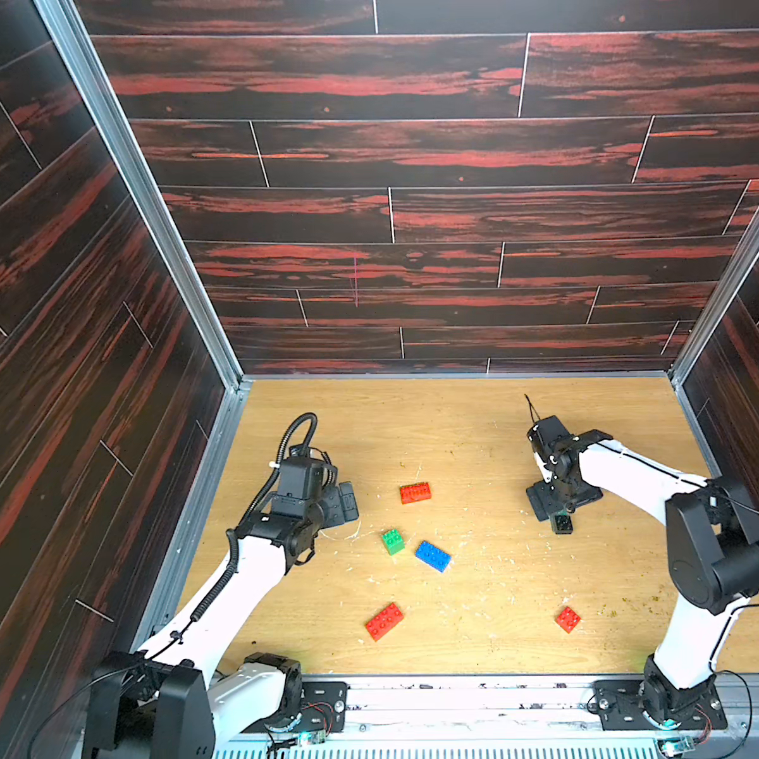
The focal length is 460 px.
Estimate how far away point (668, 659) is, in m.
0.639
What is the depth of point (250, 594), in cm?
52.0
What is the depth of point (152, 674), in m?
0.432
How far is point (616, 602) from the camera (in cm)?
86.5
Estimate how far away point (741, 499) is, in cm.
51.4
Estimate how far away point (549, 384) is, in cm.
121.1
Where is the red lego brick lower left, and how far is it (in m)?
(382, 623), 0.822 m
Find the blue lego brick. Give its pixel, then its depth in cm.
(439, 560), 89.4 cm
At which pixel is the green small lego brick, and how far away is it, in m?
(394, 542), 0.898 m
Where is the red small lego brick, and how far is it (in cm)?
(567, 618), 82.6 cm
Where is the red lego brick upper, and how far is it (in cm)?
(409, 493), 98.6 cm
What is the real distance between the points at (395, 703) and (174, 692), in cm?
46.7
